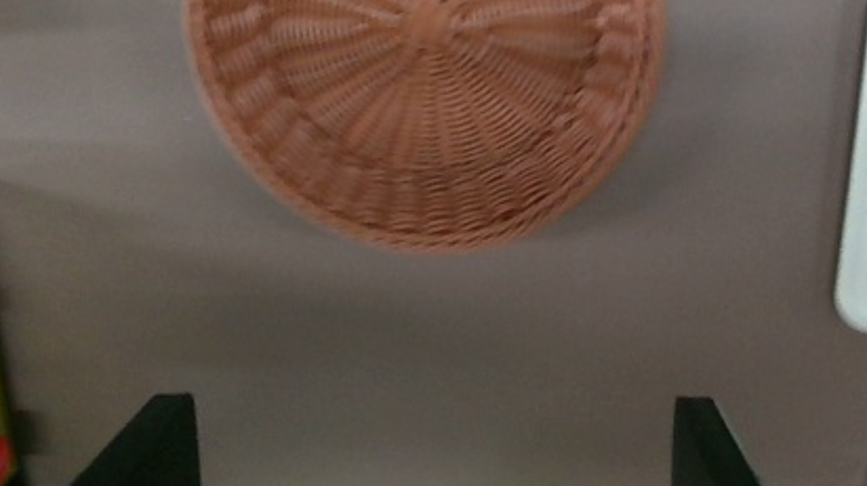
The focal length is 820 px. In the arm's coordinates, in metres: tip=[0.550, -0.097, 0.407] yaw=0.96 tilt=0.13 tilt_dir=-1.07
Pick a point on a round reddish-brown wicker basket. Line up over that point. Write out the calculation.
Round reddish-brown wicker basket: pixel (428, 9)
Spot straight below the gripper: (515, 59)
Error right in the picture ≈ -0.057 m
Error up in the picture ≈ 0.034 m
Picture right, in the arm's axes = (cos(yaw), sin(yaw)) = (cos(0.96), sin(0.96)) = (0.574, 0.819)
Picture up, in the arm's axes = (-sin(yaw), cos(yaw)) = (-0.819, 0.574)
Move = error right × picture right + error up × picture up = -0.057 × (0.574, 0.819) + 0.034 × (-0.819, 0.574) = (-0.061, -0.027) m
New position = tip + move = (0.550, -0.097) + (-0.061, -0.027) = (0.489, -0.124) m
Length of the move = √((-0.061)² + (-0.027)²) = 0.067 m
Lined up before the move (within 0.02 m)? 0.067 ≥ 0.02, so no
